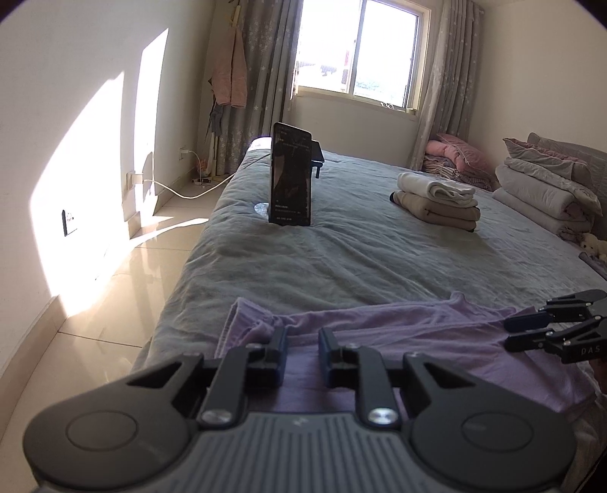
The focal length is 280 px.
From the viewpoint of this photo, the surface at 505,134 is 196.6 centimetres away.
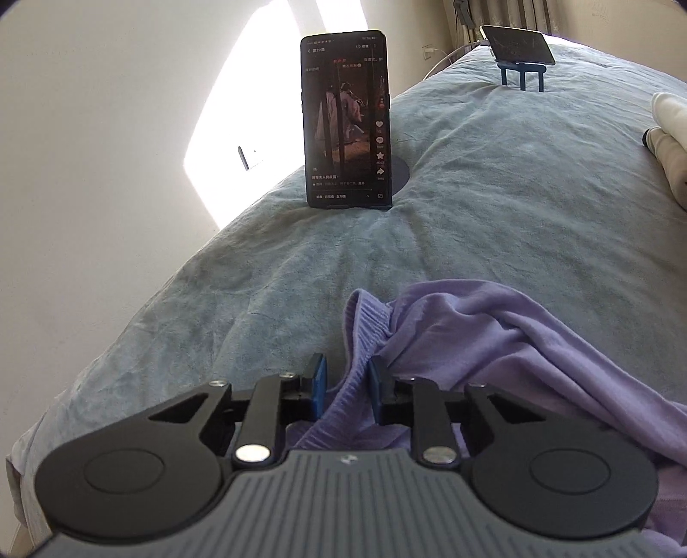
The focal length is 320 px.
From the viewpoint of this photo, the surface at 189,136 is 76.6 centimetres away.
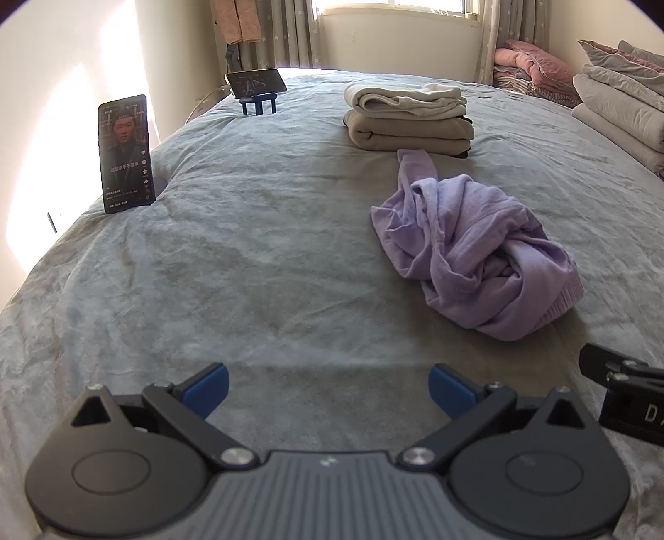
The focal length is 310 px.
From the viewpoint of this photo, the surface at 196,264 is 25.6 centimetres away.
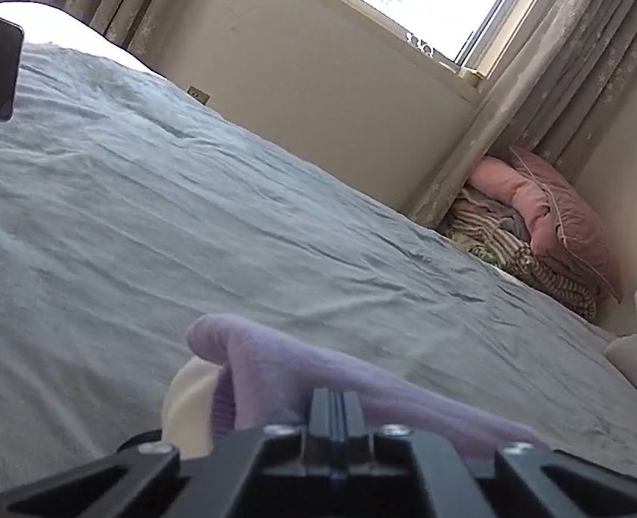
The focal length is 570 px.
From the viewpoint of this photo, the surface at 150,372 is 29.5 centimetres away.
